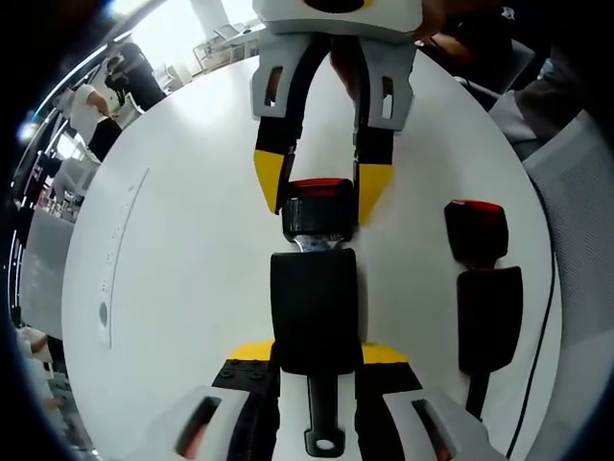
> Please tell me the depth of pixel (x=310, y=400) as seen from the camera.
[A] 21 cm
[B] 10 cm
[B] 10 cm
> So how far away from us is pixel (x=278, y=107) in this picture?
[A] 6 cm
[B] 29 cm
[C] 10 cm
[D] 17 cm
[C] 10 cm
> What's the distance to pixel (x=341, y=171) from the camera position?
[A] 43 cm
[B] 17 cm
[C] 27 cm
[B] 17 cm
> How distant is pixel (x=341, y=171) from pixel (x=248, y=150)?
[A] 6 cm
[B] 11 cm
[B] 11 cm
> If you stretched a string from pixel (x=402, y=223) straight to pixel (x=310, y=400), how long would it be?
[A] 36 cm
[B] 23 cm
[C] 14 cm
[D] 9 cm
[C] 14 cm
> Checking: how far is pixel (x=342, y=237) from my camera right now?
[A] 13 cm
[B] 20 cm
[A] 13 cm
> Camera-to-pixel (x=402, y=223) range?
[A] 7 cm
[B] 15 cm
[B] 15 cm
